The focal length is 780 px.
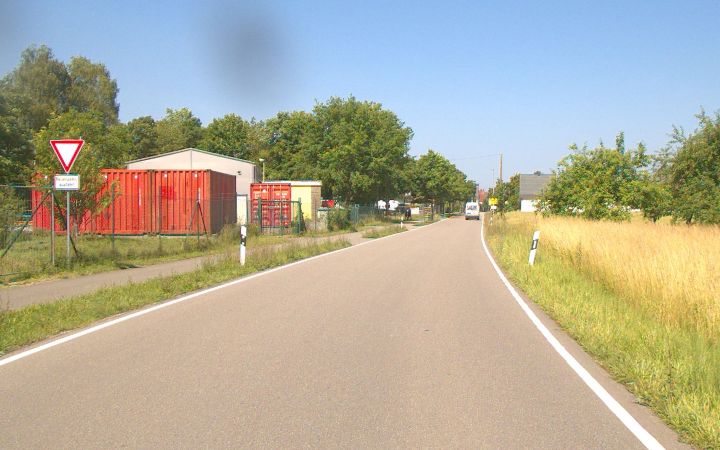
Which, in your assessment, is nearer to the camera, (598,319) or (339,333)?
(339,333)

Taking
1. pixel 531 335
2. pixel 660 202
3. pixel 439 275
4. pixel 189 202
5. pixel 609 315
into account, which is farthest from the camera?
pixel 660 202

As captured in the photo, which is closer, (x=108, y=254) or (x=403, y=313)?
(x=403, y=313)

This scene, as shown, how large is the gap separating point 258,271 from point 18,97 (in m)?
68.6

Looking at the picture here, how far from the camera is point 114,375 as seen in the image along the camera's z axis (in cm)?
727

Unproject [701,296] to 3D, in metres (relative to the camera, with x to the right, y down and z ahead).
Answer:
(4.78, 0.95, 10.78)

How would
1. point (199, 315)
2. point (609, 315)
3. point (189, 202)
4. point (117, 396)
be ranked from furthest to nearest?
point (189, 202), point (199, 315), point (609, 315), point (117, 396)

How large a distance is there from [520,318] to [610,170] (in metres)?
32.1

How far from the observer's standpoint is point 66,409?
19.9 ft

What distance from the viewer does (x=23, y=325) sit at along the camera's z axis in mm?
9910

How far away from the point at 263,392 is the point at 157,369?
1.40 metres

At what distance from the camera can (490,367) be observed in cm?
764

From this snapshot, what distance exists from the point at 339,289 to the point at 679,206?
30983mm

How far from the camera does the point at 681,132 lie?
137ft

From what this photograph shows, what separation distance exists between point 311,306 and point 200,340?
338 centimetres

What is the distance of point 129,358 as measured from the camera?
26.6 ft

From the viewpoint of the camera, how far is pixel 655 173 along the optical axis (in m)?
44.5

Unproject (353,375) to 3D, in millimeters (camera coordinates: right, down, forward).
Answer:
(-55, 1332, 7331)

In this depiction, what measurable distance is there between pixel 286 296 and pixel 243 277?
4.19 metres

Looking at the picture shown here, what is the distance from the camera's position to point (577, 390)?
660cm

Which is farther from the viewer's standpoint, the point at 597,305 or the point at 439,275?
the point at 439,275

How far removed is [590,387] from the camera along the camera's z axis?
684cm

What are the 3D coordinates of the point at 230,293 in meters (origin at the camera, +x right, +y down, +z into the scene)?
(-2.36, 1.19, 14.48)
